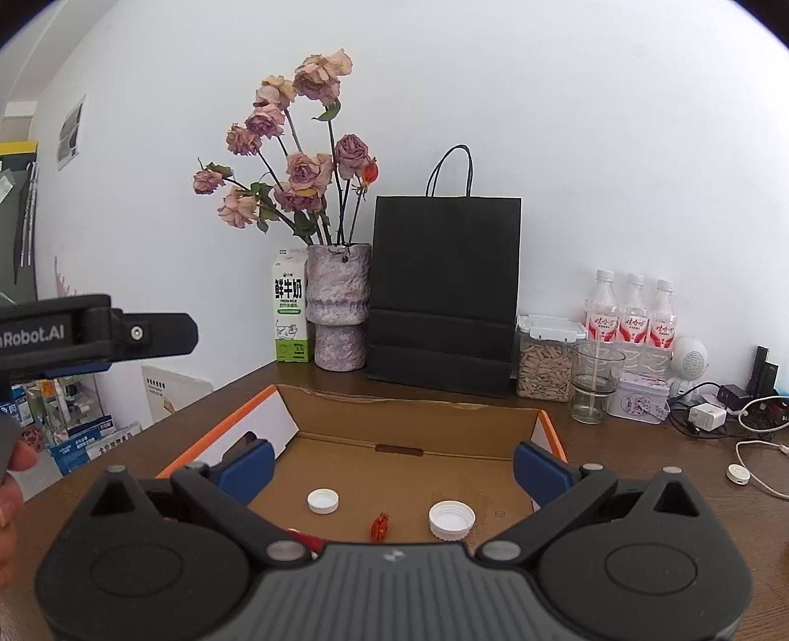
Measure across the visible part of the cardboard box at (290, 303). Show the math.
True span: about 23.2 cm
Endpoints: (288, 249), (294, 361)
Apparent span = sqrt((294 - 288)^2 + (361 - 249)^2) = 112 px
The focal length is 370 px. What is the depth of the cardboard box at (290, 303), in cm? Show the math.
Distance = focal length * true span / apparent span = 370 * 23.2 / 112 = 76.6 cm
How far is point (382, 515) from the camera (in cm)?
30.9
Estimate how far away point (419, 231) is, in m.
0.584
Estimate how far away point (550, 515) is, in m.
0.065
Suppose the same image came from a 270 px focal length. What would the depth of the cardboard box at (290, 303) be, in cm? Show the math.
Distance = focal length * true span / apparent span = 270 * 23.2 / 112 = 55.9 cm
